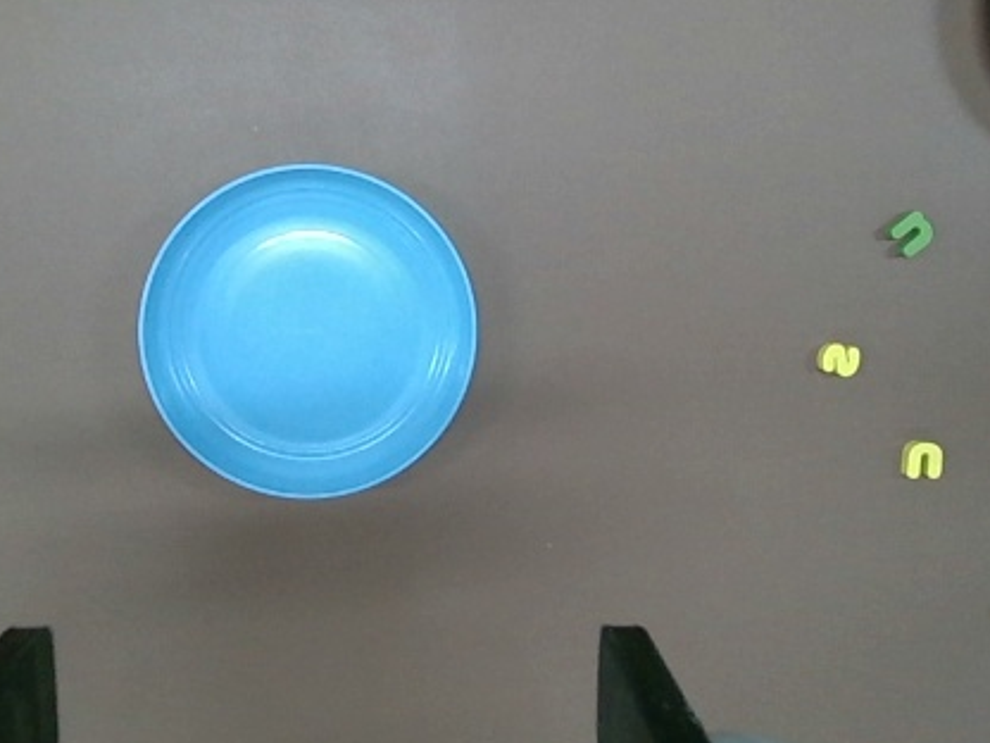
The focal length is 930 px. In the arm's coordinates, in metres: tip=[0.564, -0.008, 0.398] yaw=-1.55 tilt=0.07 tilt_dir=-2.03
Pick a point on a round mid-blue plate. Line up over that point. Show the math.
Round mid-blue plate: at (310, 306)
Going straight down, the gripper lands at: (330, 323)
Gap right in the picture ≈ -0.012 m
Gap up in the picture ≈ 0.010 m
Picture right, in the arm's axes = (cos(yaw), sin(yaw)) = (cos(-1.55), sin(-1.55)) = (0.021, -1.000)
Picture up, in the arm's axes = (-sin(yaw), cos(yaw)) = (1.000, 0.021)
Move = gap right × picture right + gap up × picture up = -0.012 × (0.021, -1.000) + 0.010 × (1.000, 0.021) = (0.010, 0.012) m
New position = tip + move = (0.564, -0.008) + (0.010, 0.012) = (0.574, 0.004) m
Distance to move = √(0.010² + 0.012²) = 0.016 m
Already lined up (within 0.02 m)? 0.016 < 0.02, so yes
